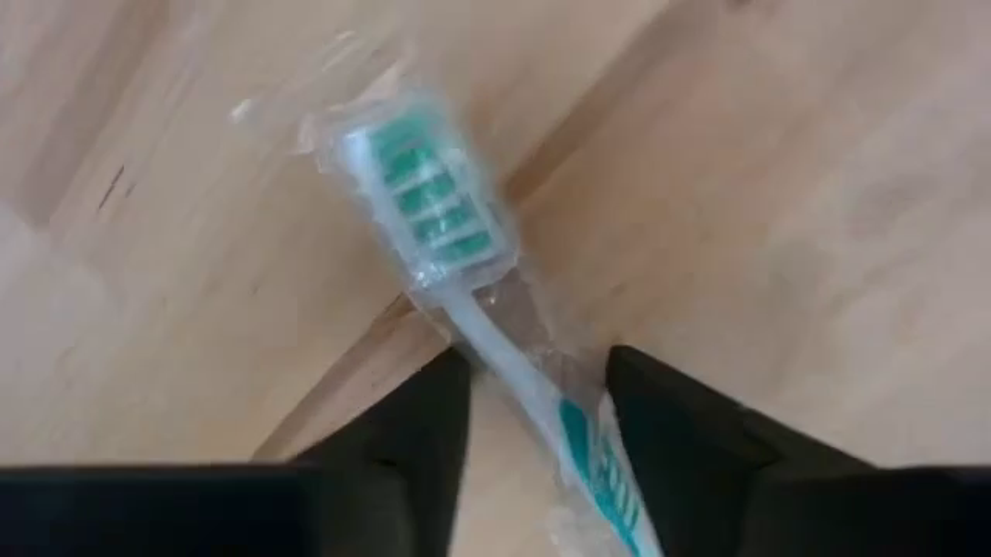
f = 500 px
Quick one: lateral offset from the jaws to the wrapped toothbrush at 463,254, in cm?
left: 1.7 cm
